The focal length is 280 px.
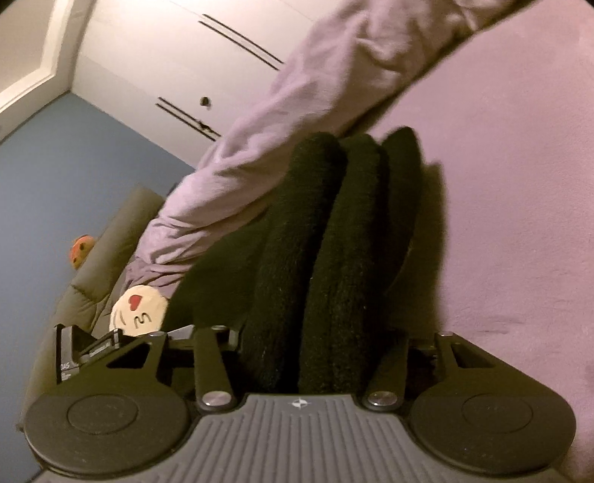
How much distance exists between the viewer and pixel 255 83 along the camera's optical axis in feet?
5.796

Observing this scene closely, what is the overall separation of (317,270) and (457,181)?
0.410 feet

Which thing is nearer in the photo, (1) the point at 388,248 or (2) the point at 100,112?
(1) the point at 388,248

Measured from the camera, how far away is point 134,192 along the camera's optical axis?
1.675 meters

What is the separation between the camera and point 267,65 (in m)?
1.662

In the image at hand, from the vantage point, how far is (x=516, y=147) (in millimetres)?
121

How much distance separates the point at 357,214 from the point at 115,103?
2785 millimetres

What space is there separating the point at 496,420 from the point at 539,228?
9.8 cm

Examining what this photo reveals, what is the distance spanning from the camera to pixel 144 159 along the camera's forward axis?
6.916 feet

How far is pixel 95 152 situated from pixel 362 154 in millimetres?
2512

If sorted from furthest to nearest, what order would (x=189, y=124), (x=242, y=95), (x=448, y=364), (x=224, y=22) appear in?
(x=189, y=124)
(x=242, y=95)
(x=224, y=22)
(x=448, y=364)

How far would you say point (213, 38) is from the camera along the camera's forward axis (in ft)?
5.018

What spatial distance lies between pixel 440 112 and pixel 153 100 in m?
2.412

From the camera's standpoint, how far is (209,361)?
0.234ft

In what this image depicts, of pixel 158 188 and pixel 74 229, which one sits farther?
pixel 158 188

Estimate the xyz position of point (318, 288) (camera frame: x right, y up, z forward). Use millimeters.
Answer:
(7, -15, 90)

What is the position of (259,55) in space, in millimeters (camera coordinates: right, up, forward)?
(-256, 1275, 1611)

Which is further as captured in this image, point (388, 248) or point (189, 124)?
point (189, 124)

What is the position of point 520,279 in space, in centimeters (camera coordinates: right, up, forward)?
(9.7, -1.6, 9.3)

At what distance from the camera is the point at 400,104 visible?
0.285m

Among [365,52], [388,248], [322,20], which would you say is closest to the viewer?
[388,248]

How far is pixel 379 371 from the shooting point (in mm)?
67

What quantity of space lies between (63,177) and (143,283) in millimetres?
1618
